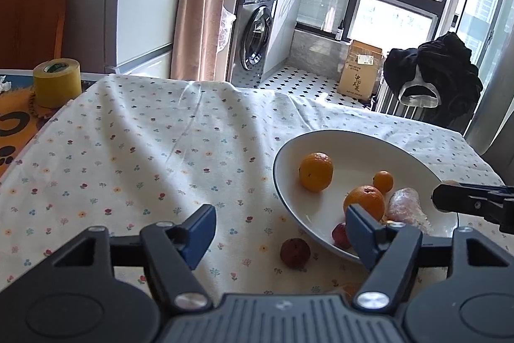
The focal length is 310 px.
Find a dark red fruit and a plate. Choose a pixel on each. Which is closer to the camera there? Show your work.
Dark red fruit: pixel (295, 253), depth: about 24.5 cm
Plate: pixel (281, 184), depth: about 29.7 cm
Depths: 24.5 < 29.7
Closer: dark red fruit
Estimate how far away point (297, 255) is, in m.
0.245
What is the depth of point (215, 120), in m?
0.425
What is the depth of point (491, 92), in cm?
114.5
